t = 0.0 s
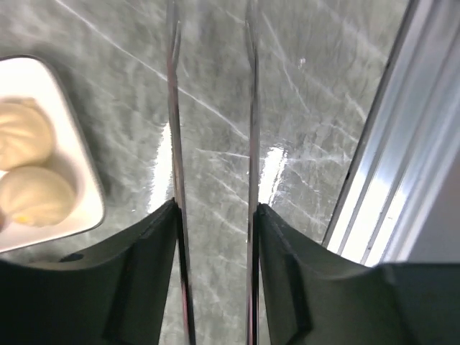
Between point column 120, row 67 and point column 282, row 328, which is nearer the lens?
point column 282, row 328

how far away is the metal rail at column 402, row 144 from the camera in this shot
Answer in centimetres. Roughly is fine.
27 cm

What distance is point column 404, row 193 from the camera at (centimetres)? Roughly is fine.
28 cm

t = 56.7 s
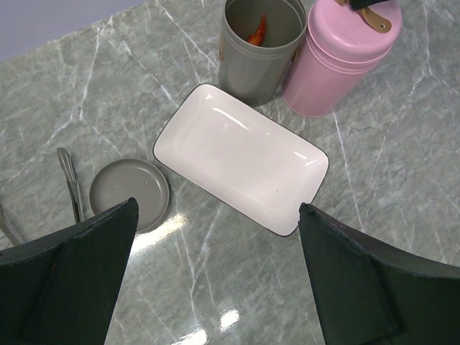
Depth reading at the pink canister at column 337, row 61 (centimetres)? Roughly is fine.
34 cm

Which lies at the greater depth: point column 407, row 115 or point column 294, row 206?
point column 407, row 115

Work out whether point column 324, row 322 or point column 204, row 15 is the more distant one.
point column 204, row 15

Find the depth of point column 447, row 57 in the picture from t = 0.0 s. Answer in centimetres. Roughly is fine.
25 cm

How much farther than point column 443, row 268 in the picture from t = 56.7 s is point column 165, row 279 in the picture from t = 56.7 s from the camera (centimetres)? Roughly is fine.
35 cm

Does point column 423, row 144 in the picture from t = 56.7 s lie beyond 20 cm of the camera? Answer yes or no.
yes

